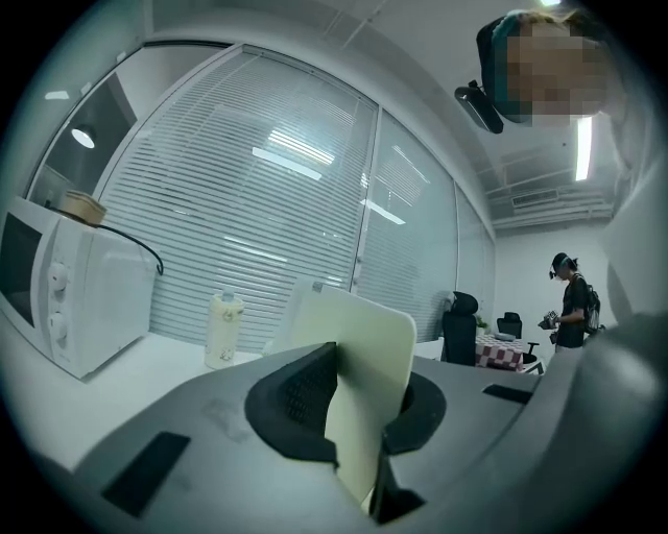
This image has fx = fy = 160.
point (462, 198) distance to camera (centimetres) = 145
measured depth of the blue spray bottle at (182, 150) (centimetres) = not visible
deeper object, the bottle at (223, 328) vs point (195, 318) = point (195, 318)
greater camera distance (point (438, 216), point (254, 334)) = point (438, 216)
